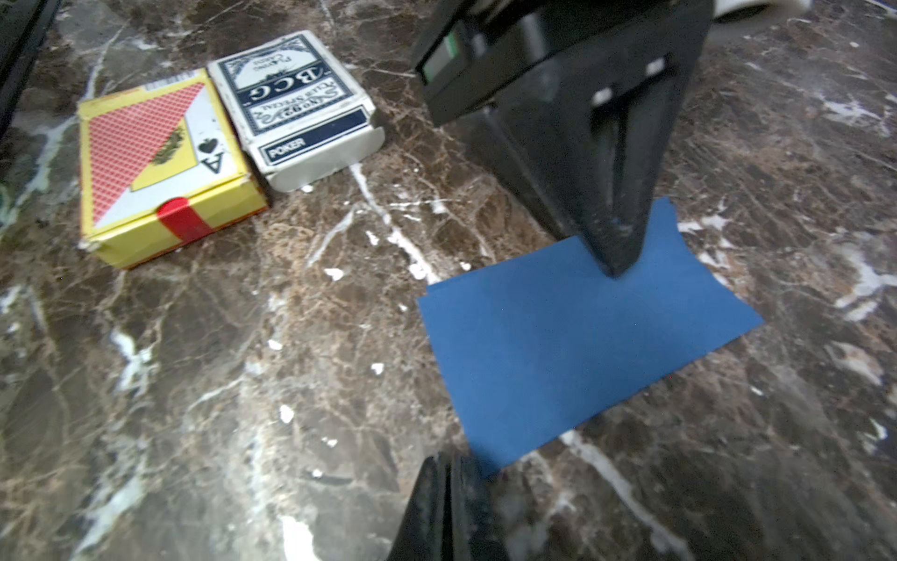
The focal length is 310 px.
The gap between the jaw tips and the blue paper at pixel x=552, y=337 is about 2 inches.
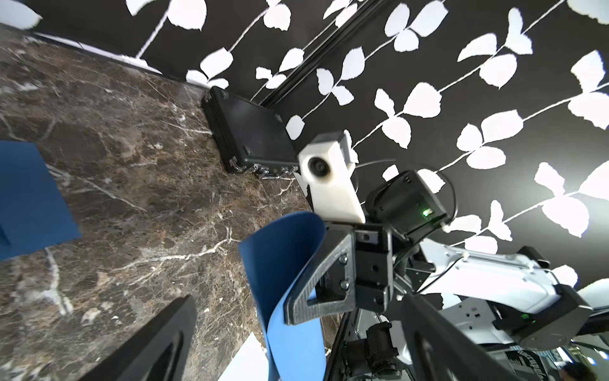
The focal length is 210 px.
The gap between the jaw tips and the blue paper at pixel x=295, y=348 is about 3 inches.
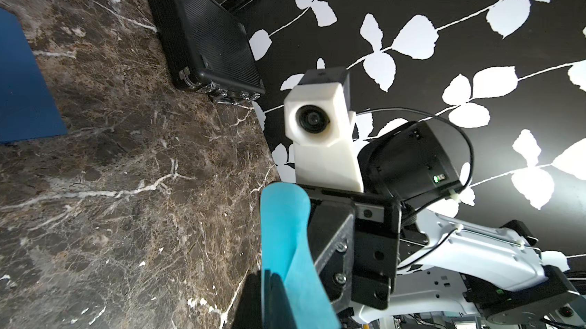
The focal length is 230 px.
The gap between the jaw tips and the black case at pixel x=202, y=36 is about 17 inches.
